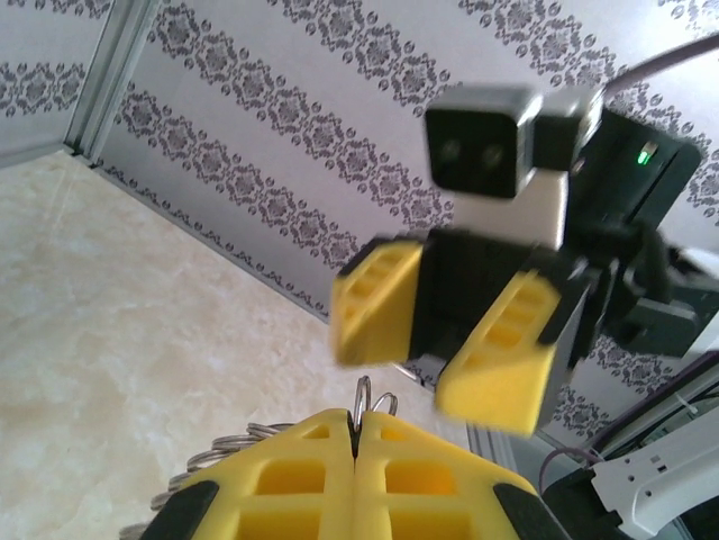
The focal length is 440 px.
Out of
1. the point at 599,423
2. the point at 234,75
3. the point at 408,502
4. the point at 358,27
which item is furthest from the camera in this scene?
the point at 599,423

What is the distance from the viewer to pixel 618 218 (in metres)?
0.230

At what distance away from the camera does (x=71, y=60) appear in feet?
1.830

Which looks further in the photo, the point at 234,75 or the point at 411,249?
the point at 234,75

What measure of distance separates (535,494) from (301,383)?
1.621 feet

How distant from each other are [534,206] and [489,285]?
0.040m

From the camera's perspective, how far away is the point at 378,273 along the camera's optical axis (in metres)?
0.187

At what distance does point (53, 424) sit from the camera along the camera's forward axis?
336 mm

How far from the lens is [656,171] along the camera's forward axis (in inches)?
8.86

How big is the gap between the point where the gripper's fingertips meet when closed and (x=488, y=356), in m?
0.064

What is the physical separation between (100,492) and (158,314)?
0.200 metres

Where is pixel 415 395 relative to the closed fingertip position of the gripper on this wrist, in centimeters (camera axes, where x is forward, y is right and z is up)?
(57.0, 9.4, -14.8)

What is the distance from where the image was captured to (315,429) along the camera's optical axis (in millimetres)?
82

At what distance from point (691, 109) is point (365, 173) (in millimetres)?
434

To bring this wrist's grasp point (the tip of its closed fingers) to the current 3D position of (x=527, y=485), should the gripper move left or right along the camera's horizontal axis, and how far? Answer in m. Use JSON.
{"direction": "right", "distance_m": 0.025}

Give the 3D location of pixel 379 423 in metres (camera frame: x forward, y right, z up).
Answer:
(0.084, 0.005, -0.028)

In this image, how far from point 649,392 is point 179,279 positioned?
2.595ft

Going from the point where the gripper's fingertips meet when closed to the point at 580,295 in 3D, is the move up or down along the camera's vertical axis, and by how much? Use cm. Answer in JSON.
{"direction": "up", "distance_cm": 2.7}

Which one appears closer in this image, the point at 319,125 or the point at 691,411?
the point at 319,125

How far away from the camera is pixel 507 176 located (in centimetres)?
18.1

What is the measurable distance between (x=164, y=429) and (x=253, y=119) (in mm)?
437

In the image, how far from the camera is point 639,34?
53.8 centimetres

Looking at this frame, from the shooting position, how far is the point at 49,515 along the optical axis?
29.4 cm

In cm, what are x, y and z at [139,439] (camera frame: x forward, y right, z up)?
(36.8, -17.8, -13.9)

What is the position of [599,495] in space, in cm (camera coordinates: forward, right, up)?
(45.1, 25.5, -22.9)

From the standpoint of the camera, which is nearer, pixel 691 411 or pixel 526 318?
pixel 526 318

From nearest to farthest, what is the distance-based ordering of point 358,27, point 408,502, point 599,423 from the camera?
point 408,502 → point 358,27 → point 599,423
